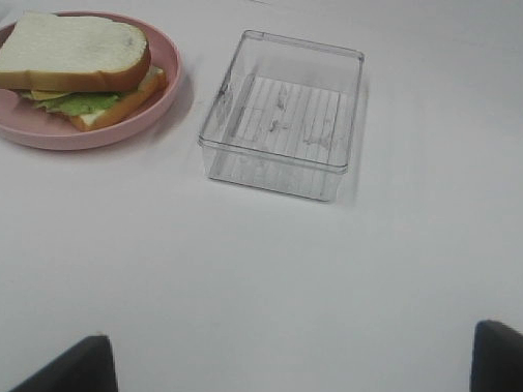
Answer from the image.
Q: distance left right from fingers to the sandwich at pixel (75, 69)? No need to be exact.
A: left by 18cm
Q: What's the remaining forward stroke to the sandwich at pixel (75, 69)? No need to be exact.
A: about 39cm
